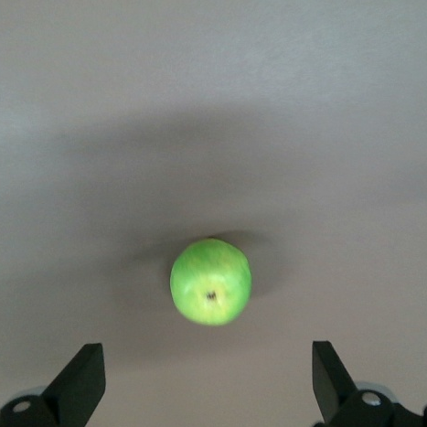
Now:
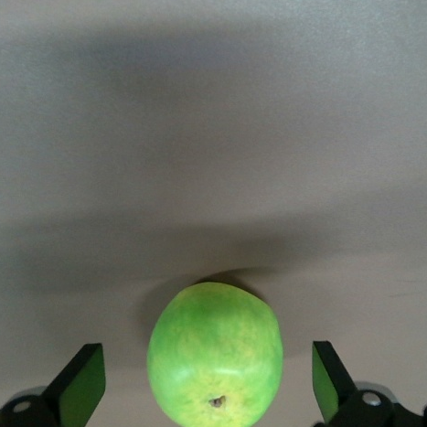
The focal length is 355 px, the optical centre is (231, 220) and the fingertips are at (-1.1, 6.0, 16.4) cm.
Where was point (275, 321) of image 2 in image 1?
[245, 258]
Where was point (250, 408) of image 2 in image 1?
[231, 299]
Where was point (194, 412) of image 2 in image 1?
[198, 303]
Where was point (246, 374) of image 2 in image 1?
[226, 278]
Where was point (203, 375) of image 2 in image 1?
[202, 278]
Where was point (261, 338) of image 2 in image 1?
[235, 261]
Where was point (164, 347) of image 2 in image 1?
[180, 269]
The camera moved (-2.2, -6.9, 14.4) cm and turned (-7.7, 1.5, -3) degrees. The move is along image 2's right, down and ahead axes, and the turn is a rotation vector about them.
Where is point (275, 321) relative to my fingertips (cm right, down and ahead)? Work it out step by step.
Match in image 1: (245, 258)
Lens distortion: small
Without the rotation = (245, 258) rotated by (7.7, -1.5, 3) degrees = (235, 211)
Shift in y = 211 - 321 = -110 px
Pixels from centre = 211 - 220 = -9 px
Depth = (focal length * move down - pixels from centre * move ahead) / shift = (355 * (-6.9) - (-9) * 14.4) / (-110) = (-2449.5 - (-129.6)) / (-110) = -2319.9 / (-110) = 21.1 cm
Right of the camera = (x - centre x) * depth / focal length = (275 - 231) * 21.1 / 355 = 2.6 cm
Down from the camera = (y - centre y) * depth / focal length = (321 - 220) * 21.1 / 355 = 6.0 cm
Offset = (right, down, depth) - fingertips = (2.6, 6.0, 21.1) - (-1.1, 6.0, 16.4) = (3.7, 0.0, 4.7) cm
Between the fingers? no
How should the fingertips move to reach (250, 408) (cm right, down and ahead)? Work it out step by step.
Match in image 1: (231, 299)
Lens distortion: small
Without the rotation = (231, 299) rotated by (7.7, -1.5, 3) degrees = (219, 250)
Shift in y = 250 - 408 = -158 px
Pixels from centre = 250 - 220 = 30 px
Depth = (focal length * move down - pixels from centre * move ahead) / shift = (355 * (-6.9) - 30 * 14.4) / (-158) = (-2449.5 - 432) / (-158) = -2881.5 / (-158) = 18.2 cm
Right of the camera = (x - centre x) * depth / focal length = (250 - 231) * 18.2 / 355 = 1.0 cm
Down from the camera = (y - centre y) * depth / focal length = (408 - 220) * 18.2 / 355 = 9.6 cm
Offset = (right, down, depth) - fingertips = (1.0, 9.6, 18.2) - (-1.1, 6.0, 16.4) = (2.1, 3.6, 1.8) cm
Between the fingers? no
